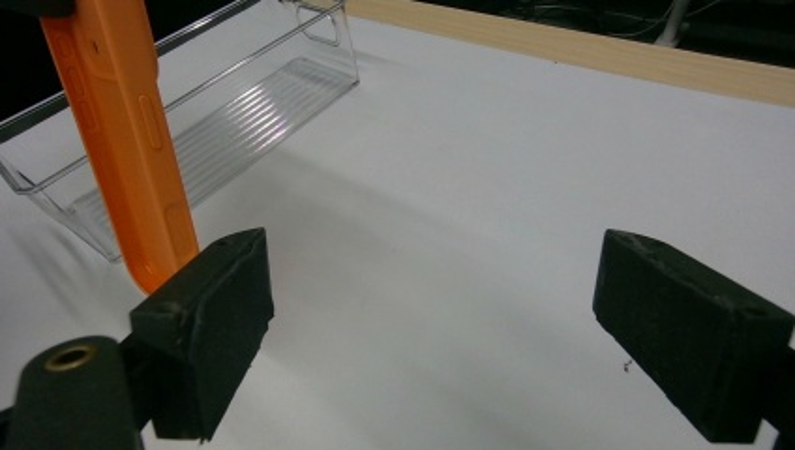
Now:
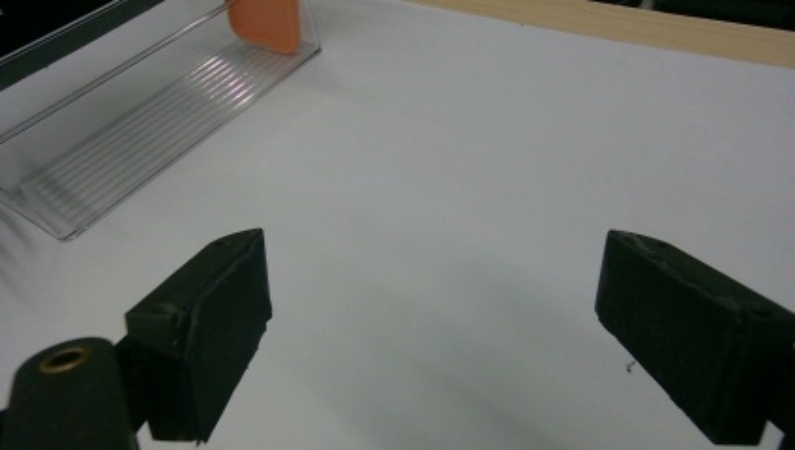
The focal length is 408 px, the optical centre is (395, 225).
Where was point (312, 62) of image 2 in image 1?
[352, 92]
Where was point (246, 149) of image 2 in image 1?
[288, 177]
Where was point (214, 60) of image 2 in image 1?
[257, 89]
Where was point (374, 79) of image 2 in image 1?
[411, 112]
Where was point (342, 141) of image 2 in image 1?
[381, 173]
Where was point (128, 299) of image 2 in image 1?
hidden
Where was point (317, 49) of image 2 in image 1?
[355, 81]
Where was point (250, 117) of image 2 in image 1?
[292, 146]
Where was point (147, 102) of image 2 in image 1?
[193, 128]
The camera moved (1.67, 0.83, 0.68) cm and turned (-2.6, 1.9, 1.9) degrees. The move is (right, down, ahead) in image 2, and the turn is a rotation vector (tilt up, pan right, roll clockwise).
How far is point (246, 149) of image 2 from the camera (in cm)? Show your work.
Match in image 1: (288, 177)
Lens distortion: small
Without the rotation = (288, 177) rotated by (2.6, -1.9, -1.9) degrees = (271, 161)
Parallax in x = 271 - 246 = 25 px
Pixels from centre = 271 - 395 = -124 px
Depth = (focal length * move right - pixels from centre * move ahead) / parallax = (408 * 1.67 - (-124) * 0.68) / 25 = (681.36 - (-84.32)) / 25 = 765.68 / 25 = 30.6 cm
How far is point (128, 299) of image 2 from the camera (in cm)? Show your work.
Match in image 1: hidden, so can't triangulate
Depth by eye ≈ 23.2 cm
